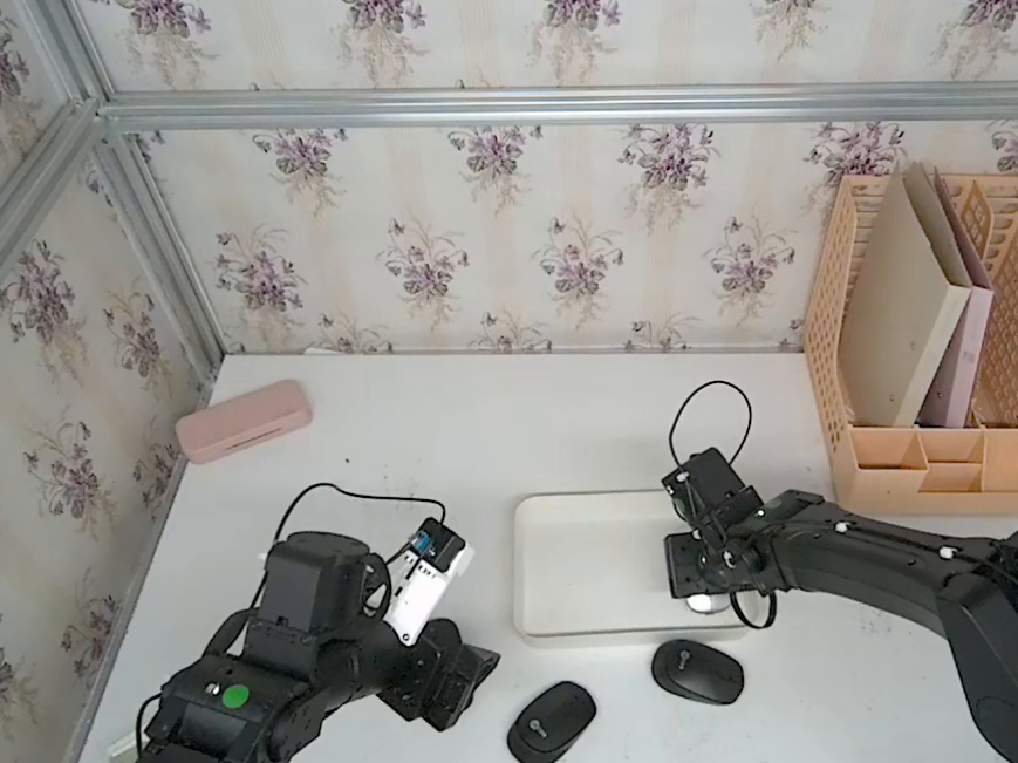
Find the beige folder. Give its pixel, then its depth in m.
(904, 291), 1.009 m
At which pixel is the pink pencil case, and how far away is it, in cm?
(225, 426), 111.5 cm
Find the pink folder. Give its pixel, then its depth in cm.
(951, 402), 100.6 cm
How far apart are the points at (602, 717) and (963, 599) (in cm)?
47.6
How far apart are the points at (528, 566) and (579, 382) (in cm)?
33.9
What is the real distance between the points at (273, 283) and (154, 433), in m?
0.254
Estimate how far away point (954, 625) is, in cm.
51.9
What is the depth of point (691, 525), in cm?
80.0
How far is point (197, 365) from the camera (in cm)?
122.2
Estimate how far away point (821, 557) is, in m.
0.646
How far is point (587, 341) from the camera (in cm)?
126.1
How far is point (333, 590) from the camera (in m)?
0.577
